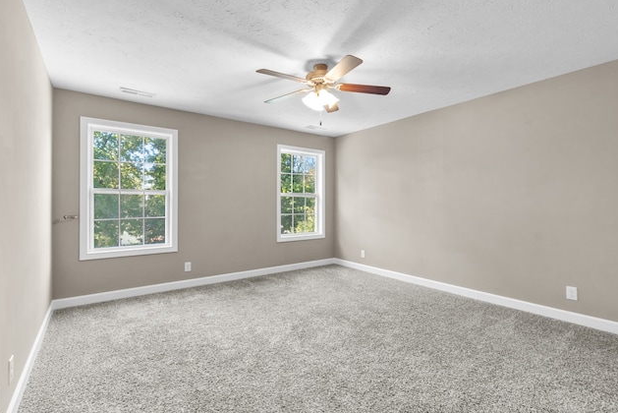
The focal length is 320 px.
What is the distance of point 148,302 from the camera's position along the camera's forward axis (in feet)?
12.2

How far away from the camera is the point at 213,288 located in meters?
4.32

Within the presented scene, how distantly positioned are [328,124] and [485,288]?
10.3 ft

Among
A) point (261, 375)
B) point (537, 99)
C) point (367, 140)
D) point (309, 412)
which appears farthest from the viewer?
point (367, 140)

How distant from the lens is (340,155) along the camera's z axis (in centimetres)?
592

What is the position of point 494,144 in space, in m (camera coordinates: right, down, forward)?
(2.15, -0.72, 3.70)

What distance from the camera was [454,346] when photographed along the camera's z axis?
2.59 metres

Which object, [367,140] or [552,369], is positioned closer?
[552,369]

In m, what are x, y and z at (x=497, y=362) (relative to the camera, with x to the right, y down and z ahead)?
(1.37, 1.13, 2.33)

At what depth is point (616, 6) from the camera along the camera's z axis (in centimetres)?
205

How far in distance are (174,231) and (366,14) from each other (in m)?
3.46

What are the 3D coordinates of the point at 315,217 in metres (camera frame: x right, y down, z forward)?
(0.13, 0.21, 5.96)

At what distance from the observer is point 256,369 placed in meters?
2.23

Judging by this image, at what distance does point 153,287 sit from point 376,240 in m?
3.31

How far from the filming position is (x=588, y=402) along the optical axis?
1868mm

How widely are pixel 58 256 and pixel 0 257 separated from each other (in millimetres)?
2311

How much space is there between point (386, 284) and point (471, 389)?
2553mm

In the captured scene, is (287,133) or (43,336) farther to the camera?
(287,133)

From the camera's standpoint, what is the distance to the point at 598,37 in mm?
2438

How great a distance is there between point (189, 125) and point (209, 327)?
9.02 ft

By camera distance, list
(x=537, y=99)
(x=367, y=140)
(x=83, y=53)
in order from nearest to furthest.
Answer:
(x=83, y=53) < (x=537, y=99) < (x=367, y=140)

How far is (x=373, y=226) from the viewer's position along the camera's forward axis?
5249 millimetres

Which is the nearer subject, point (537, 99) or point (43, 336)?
point (43, 336)
